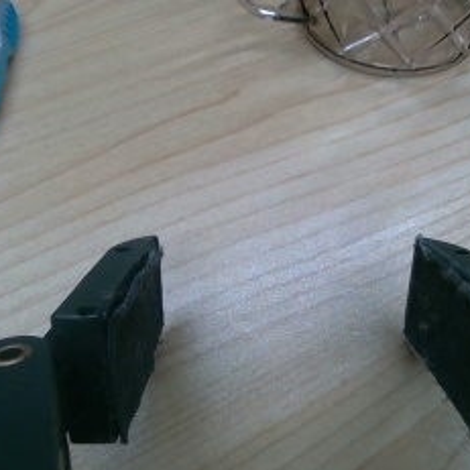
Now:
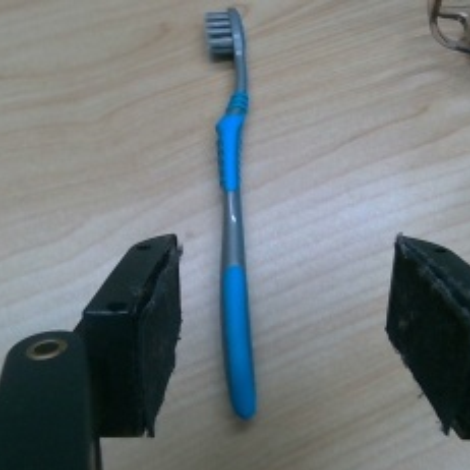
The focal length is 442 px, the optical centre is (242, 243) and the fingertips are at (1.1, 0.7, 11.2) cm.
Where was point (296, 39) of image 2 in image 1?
[88, 29]
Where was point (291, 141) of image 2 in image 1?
[55, 145]
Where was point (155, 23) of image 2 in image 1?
out of view
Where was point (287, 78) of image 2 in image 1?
[66, 73]
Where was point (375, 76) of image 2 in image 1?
[179, 61]
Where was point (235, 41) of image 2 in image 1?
out of view
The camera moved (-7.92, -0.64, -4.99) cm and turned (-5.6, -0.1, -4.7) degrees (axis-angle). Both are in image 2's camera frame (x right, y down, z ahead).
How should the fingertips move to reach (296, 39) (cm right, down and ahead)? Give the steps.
Match in image 1: (88, 29)
Lens distortion: small
Corrected for the turn = (88, 29) rotated by (5.6, 0.1, 4.7) degrees = (101, -40)
Parallax in x = 101 - 296 = -195 px
Pixels from centre = 101 - 242 = -141 px
Depth = (focal length · move right - pixels from centre · move ahead) / parallax = (442 · (-7.92) - (-141) · (-4.99)) / (-195) = (-3500.64 - 703.59) / (-195) = -4204.23 / (-195) = 21.6 cm
Right of the camera = (x - centre x) · depth / focal length = (296 - 242) · 21.6 / 442 = 2.6 cm
Down from the camera = (y - centre y) · depth / focal length = (39 - 243) · 21.6 / 442 = -10.0 cm
From the fingertips = (right, down, depth) - fingertips = (2.6, -10.0, 21.6) - (1.1, 0.7, 11.2) = (1.5, -10.7, 10.4) cm
Between the fingers? no
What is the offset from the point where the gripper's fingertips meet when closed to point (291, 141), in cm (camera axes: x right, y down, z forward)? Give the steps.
Match in image 1: (55, 145)
Lens distortion: small
Corrected for the turn = (55, 145) rotated by (5.6, 0.1, 4.7) degrees = (61, 83)
Parallax in x = 61 - 291 = -230 px
Pixels from centre = 61 - 242 = -181 px
Depth = (focal length · move right - pixels from centre · move ahead) / parallax = (442 · (-7.92) - (-181) · (-4.99)) / (-230) = (-3500.64 - 903.19) / (-230) = -4403.83 / (-230) = 19.1 cm
Right of the camera = (x - centre x) · depth / focal length = (291 - 242) · 19.1 / 442 = 2.1 cm
Down from the camera = (y - centre y) · depth / focal length = (141 - 243) · 19.1 / 442 = -4.4 cm
From the fingertips = (right, down, depth) - fingertips = (2.1, -4.4, 19.1) - (1.1, 0.7, 11.2) = (1.0, -5.1, 7.9) cm
Between the fingers? no
